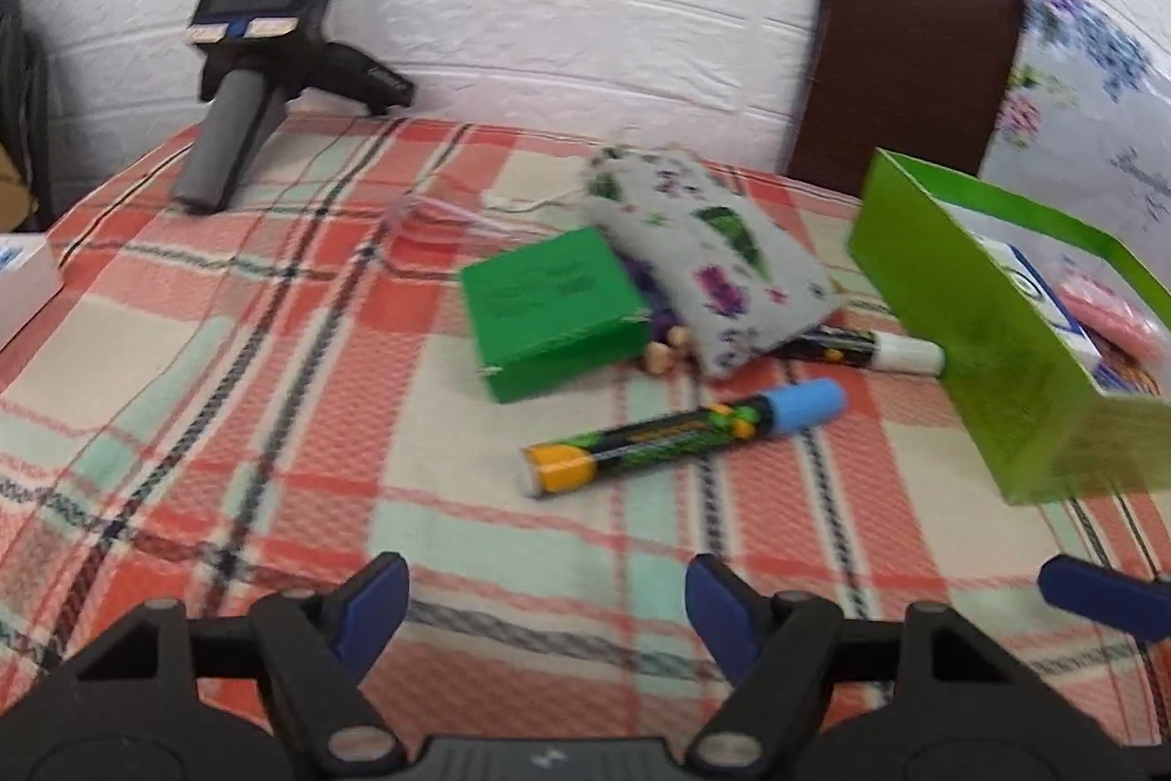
Query: How much distance separates the camera from the open green box at <1004, 347>? A rough figure will do. Tell me briefly.
Result: Depth: 211 mm.
Query: How much distance separates the camera from the small green box at <551, 310>? A rough figure will do. Tell me briefly.
Result: Depth: 212 mm.
Query: How much distance separates the camera from the blue cap at <806, 406>? A rough figure will do. Tell me briefly.
Result: Depth: 219 mm.
Query: How much distance separates the camera from the grey patterned pouch at <707, 256>? A rough figure will do. Tell me briefly.
Result: Depth: 236 mm.
Query: How much distance separates the camera from the white cap at <911, 356>? A rough figure will do. Tell me briefly.
Result: Depth: 252 mm.
Query: In three-dimensional space, how far apart are the grey patterned pouch at <707, 256> and the open green box at <1004, 347>? A rough figure will do. Answer in a sentence.
Result: It's about 138 mm.
Query: I'd like to know the width of the small green box at <551, 310>. A rough figure will do. Answer in a sentence.
Result: I'd estimate 60 mm.
